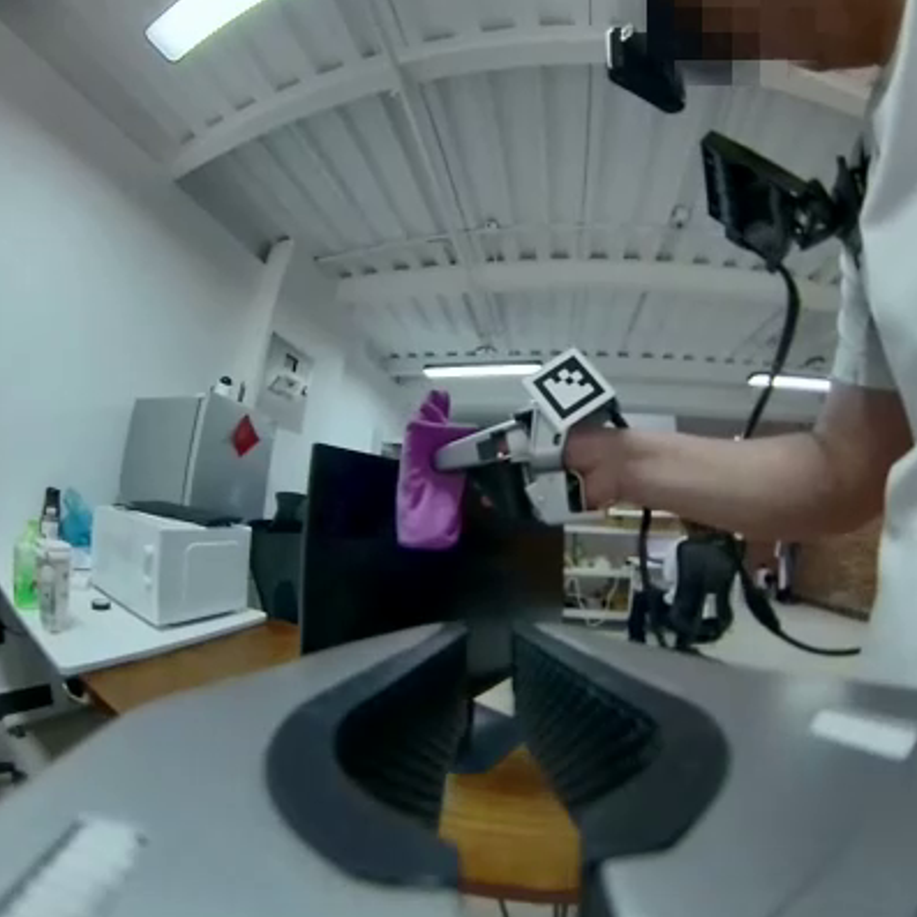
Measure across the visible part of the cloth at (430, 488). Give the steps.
Real size ≈ 16.8 cm
Opposite edges: (424, 547), (442, 391)
Size in the image = sqrt((442 - 424)^2 + (547 - 391)^2) = 157 px
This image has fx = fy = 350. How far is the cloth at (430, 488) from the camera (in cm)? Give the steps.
Depth = focal length * real size / size in the image = 350 * 16.8 / 157 = 37.5 cm
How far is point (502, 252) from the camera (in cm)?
212.8
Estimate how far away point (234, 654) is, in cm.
63.1
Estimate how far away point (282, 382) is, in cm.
205.2
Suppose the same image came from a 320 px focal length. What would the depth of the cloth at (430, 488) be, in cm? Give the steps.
Depth = focal length * real size / size in the image = 320 * 16.8 / 157 = 34.2 cm
